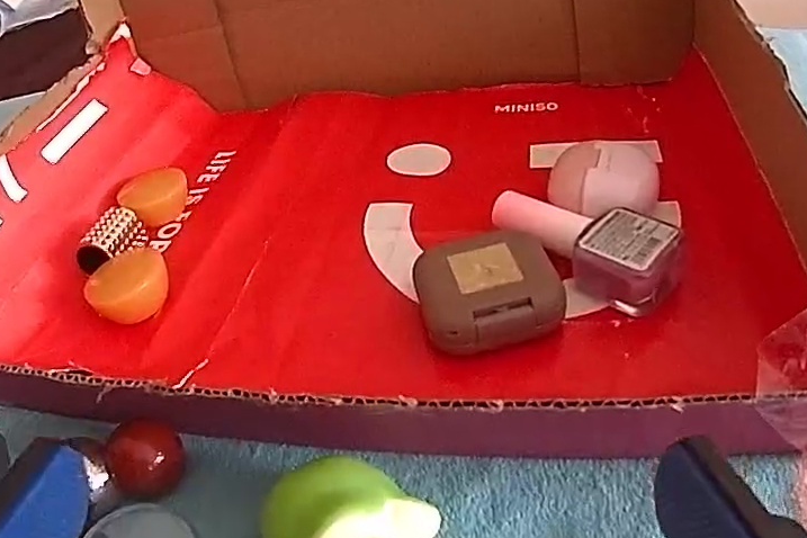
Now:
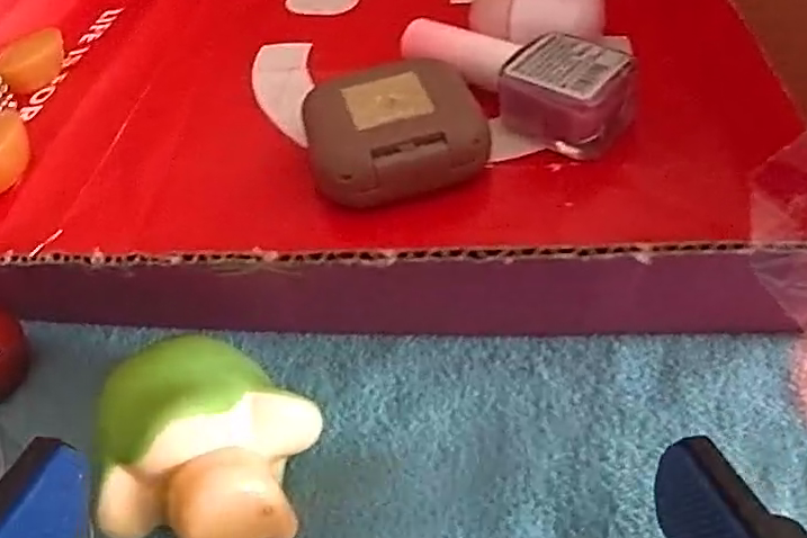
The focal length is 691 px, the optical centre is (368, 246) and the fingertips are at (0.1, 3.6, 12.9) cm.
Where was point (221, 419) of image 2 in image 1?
[371, 519]
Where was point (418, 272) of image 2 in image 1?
[517, 417]
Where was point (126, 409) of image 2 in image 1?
[298, 510]
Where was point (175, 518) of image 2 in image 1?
out of view
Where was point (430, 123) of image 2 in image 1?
[520, 289]
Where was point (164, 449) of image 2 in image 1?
out of view
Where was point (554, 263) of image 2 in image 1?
[615, 412]
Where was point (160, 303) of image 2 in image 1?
[301, 426]
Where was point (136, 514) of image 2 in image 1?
out of view
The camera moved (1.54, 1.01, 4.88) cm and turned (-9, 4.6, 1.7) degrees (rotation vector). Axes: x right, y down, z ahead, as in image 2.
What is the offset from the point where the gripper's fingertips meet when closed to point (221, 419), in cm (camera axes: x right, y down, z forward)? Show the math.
Same point in image 1: (371, 519)
Lens distortion: small
With the camera's turn undone = (371, 519) rotated by (9, -4.6, -1.7) degrees = (323, 401)
Shift in x = 323 - 221 = 102 px
Pixels from centre = 323 - 368 = -45 px
Depth = (focal length * move right - pixels from centre * move ahead) / shift = (691 * 1.54 - (-45) * 4.88) / 102 = (1064.14 - (-219.6)) / 102 = 1283.74 / 102 = 12.6 cm
Right of the camera ~ -2.8 cm
Down from the camera ~ 3.3 cm
From the fingertips = (right, down, depth) - fingertips = (-2.8, 3.3, 12.6) - (0.1, 3.6, 12.9) = (-2.9, -0.3, -0.3) cm
Between the fingers? maybe
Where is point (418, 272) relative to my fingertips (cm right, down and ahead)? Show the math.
Same point in image 1: (517, 417)
Lens distortion: too large to triangulate
Depth ~ 12.4 cm
Right of the camera = (x - centre x) * depth / focal length = (418 - 368) * 12.4 / 691 = 0.9 cm
Down from the camera = (y - centre y) * depth / focal length = (272 - 246) * 12.4 / 691 = 0.5 cm
From the fingertips = (right, down, depth) - fingertips = (0.9, 0.5, 12.4) - (0.1, 3.6, 12.9) = (0.8, -3.1, -0.5) cm
Between the fingers? no
